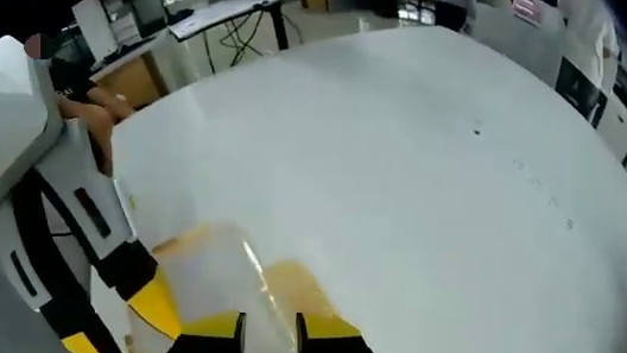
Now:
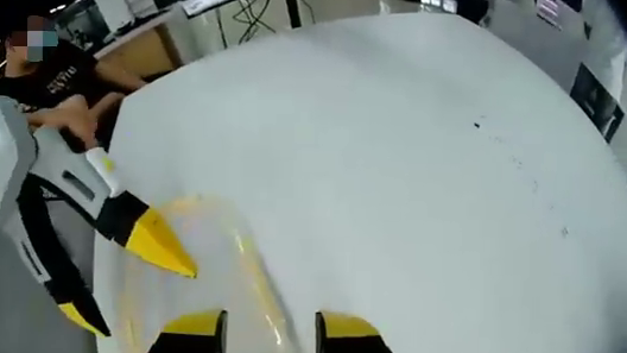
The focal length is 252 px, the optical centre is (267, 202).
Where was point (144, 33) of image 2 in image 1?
[131, 61]
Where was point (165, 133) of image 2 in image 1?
[162, 159]
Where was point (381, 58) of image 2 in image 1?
[374, 73]
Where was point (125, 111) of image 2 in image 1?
[116, 139]
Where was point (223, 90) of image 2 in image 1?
[219, 114]
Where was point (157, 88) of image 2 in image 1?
[151, 114]
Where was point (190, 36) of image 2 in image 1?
[176, 63]
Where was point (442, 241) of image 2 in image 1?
[457, 246]
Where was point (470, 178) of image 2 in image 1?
[475, 182]
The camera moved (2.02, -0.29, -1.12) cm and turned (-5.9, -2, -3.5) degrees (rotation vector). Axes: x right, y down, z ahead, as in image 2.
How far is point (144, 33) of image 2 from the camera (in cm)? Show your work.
Same point in image 1: (131, 61)
Lens distortion: too large to triangulate
Estimated depth ≈ 131.6 cm
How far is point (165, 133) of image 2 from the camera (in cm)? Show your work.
Same point in image 1: (162, 159)
Lens distortion: too large to triangulate
Estimated depth ≈ 38.9 cm
